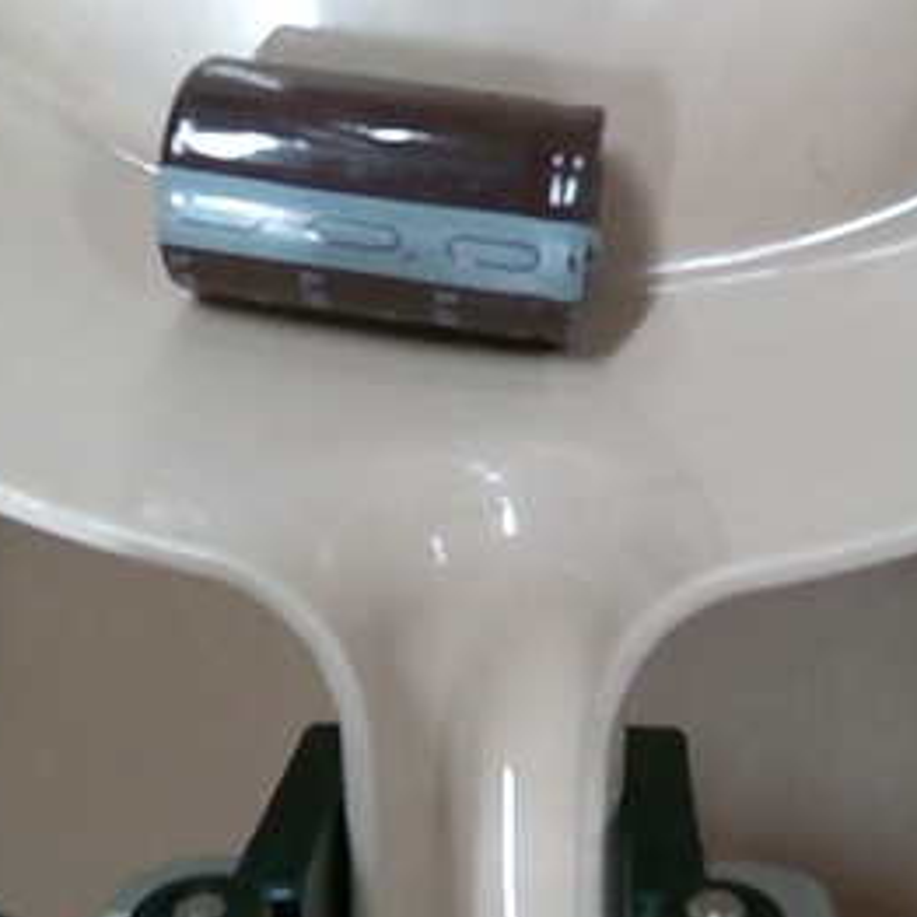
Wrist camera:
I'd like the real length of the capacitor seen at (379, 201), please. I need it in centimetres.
5.1
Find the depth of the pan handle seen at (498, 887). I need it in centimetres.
13.5
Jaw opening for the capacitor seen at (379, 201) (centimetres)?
2.8
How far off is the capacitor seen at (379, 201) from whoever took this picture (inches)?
6.2
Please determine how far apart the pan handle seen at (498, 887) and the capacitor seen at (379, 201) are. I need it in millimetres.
76
